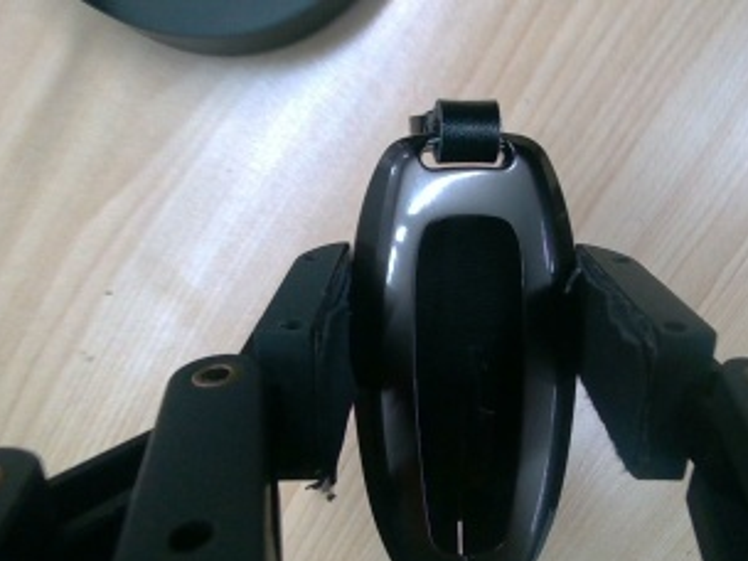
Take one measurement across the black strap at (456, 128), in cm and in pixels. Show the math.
Actual size ≈ 1.1 cm
Edges: (456, 102), (456, 161)
Size in the image = 161 − 102 = 59 px
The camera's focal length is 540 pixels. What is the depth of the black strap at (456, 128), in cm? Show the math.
Distance = focal length × actual size / size in the image = 540 × 1.1 / 59 = 10.1 cm
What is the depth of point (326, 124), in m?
0.221
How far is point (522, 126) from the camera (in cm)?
22.5
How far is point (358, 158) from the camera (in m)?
0.224
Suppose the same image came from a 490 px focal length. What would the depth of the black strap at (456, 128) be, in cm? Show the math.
Distance = focal length × actual size / size in the image = 490 × 1.1 / 59 = 9.1 cm
